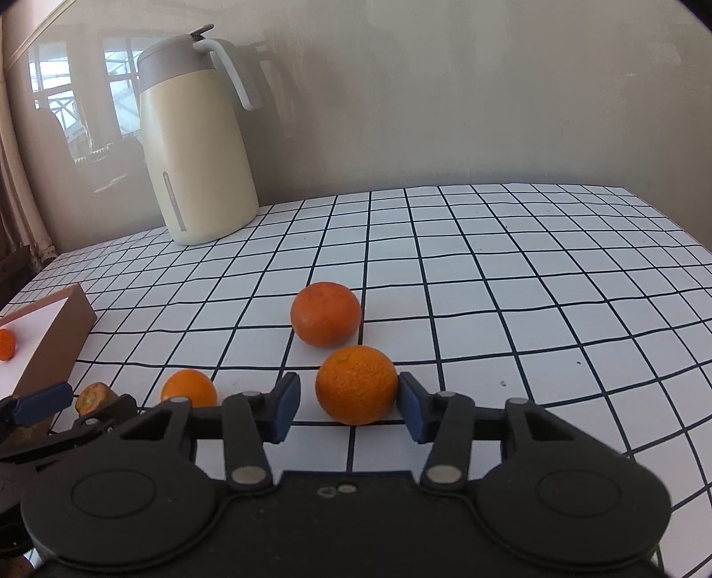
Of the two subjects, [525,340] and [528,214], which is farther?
[528,214]

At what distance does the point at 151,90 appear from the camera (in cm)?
28.0

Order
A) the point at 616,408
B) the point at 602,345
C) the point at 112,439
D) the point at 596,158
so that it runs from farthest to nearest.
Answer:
1. the point at 596,158
2. the point at 602,345
3. the point at 616,408
4. the point at 112,439

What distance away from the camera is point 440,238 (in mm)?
306

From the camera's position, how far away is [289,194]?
19.04 inches

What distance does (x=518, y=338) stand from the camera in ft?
0.609

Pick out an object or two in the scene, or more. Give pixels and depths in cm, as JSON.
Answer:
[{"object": "orange", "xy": [357, 385], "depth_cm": 14.2}]

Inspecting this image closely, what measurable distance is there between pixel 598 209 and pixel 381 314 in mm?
336

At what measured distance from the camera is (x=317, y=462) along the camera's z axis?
14.3cm

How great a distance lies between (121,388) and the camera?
19.9cm

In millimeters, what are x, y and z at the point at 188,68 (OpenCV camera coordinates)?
(-185, -270, 279)

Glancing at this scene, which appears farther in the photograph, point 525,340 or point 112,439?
point 525,340

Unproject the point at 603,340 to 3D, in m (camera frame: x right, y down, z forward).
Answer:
(0.164, 0.025, 0.166)

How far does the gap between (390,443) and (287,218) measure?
325 millimetres

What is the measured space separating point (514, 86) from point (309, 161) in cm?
32.2

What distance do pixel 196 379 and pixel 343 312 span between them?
0.091m

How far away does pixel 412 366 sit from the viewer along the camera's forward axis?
18.4 centimetres

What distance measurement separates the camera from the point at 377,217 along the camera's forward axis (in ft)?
1.201
